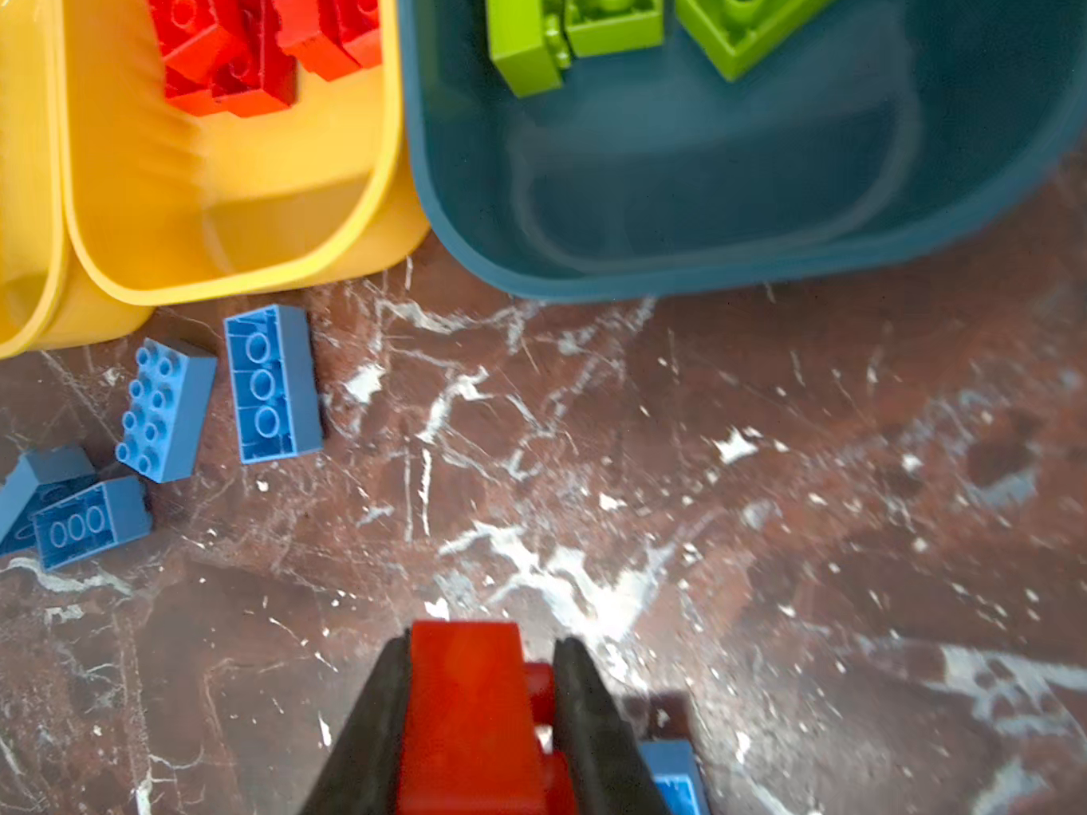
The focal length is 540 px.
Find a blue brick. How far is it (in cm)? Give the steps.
Position in the image: (269, 358)
Edges: (263, 309), (283, 457)
Size in the image = sqrt((283 - 263)^2 + (457 - 309)^2) = 149 px
True size: about 6.5 cm
Depth = focal length * true size / size in the image = 540 * 6.5 / 149 = 23.6 cm
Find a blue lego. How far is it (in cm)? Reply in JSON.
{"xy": [57, 471], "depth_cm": 30.3}
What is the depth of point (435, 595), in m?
0.237
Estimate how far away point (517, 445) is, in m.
0.224
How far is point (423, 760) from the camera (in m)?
0.069
